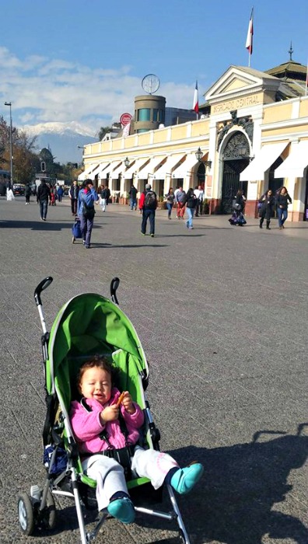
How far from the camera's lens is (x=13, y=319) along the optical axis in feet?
20.0

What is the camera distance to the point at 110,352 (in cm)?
307

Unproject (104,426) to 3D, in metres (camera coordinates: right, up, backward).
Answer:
(-0.25, -0.78, -2.62)

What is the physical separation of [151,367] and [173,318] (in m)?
1.80

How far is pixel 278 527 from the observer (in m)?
2.59

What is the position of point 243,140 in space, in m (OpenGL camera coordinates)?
(5.44, 7.98, -31.22)

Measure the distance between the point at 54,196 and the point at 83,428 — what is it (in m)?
38.4

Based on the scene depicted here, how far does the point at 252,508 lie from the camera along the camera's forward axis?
273 centimetres

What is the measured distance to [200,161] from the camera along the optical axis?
3484 cm

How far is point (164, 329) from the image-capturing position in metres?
5.97

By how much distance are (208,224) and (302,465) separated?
2116 cm

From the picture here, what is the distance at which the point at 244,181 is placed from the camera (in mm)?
31844

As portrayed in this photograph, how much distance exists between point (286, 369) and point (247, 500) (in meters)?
2.11

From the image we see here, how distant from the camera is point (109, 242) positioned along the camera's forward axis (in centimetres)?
1454

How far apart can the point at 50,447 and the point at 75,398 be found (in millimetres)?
306

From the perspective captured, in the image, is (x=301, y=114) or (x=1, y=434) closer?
(x=1, y=434)

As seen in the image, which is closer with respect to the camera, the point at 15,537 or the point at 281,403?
the point at 15,537

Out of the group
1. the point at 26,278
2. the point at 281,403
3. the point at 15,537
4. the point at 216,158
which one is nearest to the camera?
the point at 15,537

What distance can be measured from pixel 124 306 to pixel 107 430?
4.37 meters

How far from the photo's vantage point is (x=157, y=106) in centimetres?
6269

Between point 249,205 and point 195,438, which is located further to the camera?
point 249,205

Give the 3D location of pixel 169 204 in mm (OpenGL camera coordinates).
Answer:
(810, 3632, -27531)

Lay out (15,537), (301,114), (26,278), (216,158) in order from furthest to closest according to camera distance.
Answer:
(216,158) > (301,114) > (26,278) > (15,537)
